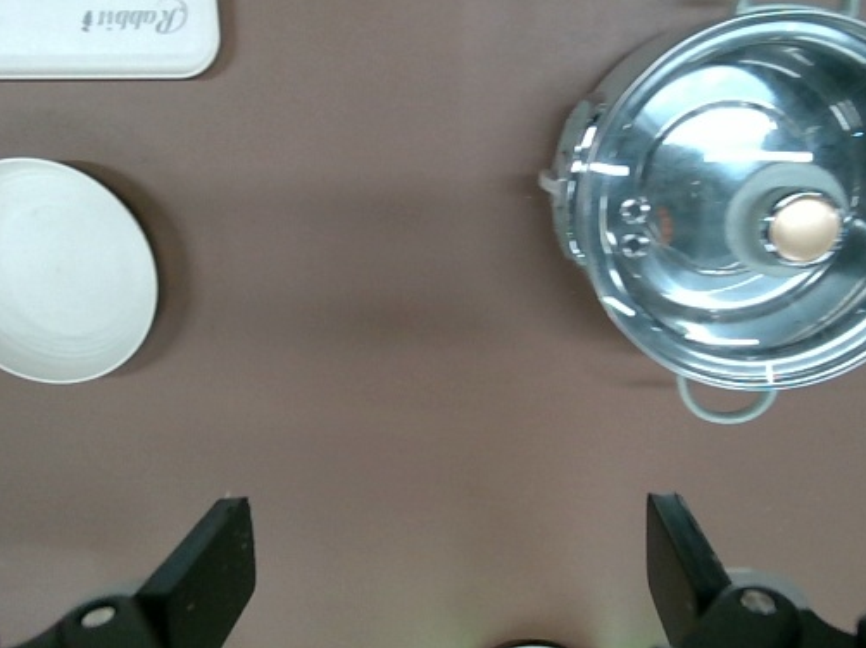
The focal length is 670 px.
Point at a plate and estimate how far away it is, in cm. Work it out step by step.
Position in the image: (47, 269)
Opposite edges: (47, 161), (47, 381)
Apparent size = 381 - 161 = 220 px
Real size ~ 19.6 cm
Depth = focal length * real size / apparent size = 670 * 19.6 / 220 = 59.7 cm
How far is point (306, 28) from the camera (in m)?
0.527
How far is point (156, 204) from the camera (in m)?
0.566
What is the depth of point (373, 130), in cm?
54.3
